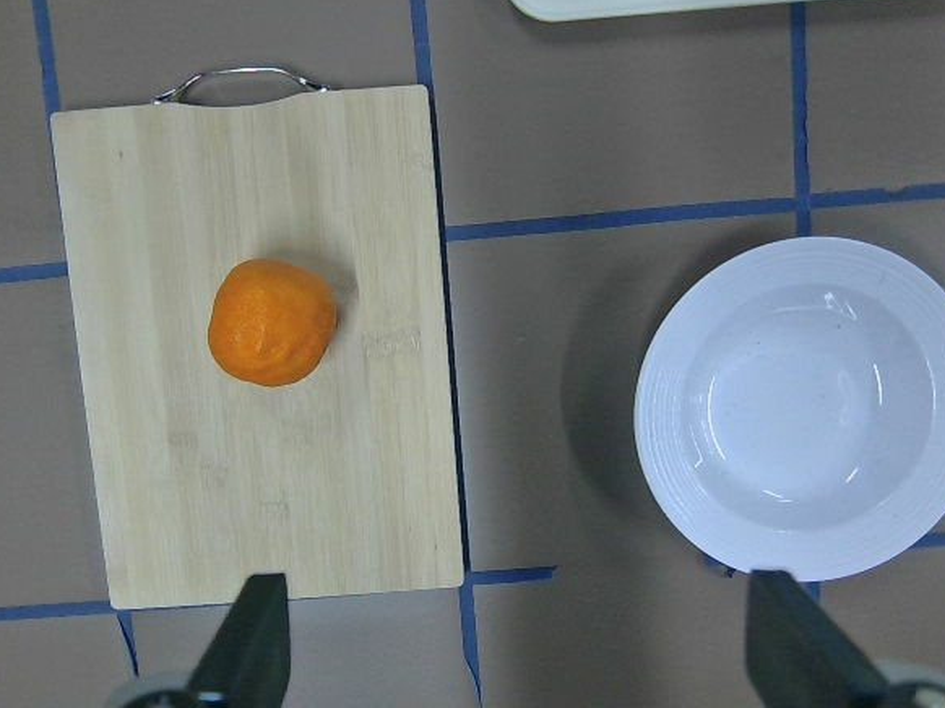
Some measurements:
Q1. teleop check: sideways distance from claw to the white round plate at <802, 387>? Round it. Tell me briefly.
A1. Around 22 centimeters right.

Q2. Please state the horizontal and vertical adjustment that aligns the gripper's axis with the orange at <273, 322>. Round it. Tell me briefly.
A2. Roughly 11 centimeters left and 3 centimeters up.

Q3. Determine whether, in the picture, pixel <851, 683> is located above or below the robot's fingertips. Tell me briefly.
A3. In the picture, pixel <851, 683> is below the robot's fingertips.

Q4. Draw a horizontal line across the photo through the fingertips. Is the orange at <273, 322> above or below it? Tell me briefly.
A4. In the photo, the orange at <273, 322> is above the fingertips.

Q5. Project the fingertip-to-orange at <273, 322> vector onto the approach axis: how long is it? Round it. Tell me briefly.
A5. The orange at <273, 322> is 26 centimeters ahead.

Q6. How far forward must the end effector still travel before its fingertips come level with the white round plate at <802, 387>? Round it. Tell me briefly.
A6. Around 34 centimeters to go.

